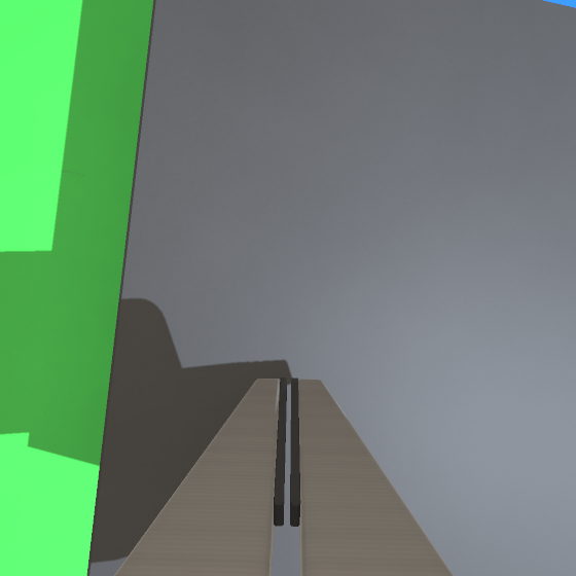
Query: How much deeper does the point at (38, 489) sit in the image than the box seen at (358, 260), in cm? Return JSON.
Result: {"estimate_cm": 3.3}
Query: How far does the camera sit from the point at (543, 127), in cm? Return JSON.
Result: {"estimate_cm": 10.2}
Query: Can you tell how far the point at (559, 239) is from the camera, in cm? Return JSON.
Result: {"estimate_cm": 10.2}
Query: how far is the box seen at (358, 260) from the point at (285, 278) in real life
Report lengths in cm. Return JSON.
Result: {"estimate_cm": 1.9}
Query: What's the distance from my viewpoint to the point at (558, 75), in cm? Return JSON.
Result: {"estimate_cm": 10.3}
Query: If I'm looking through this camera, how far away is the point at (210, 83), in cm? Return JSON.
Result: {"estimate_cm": 9.0}
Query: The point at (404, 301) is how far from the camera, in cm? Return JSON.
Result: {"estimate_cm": 9.5}
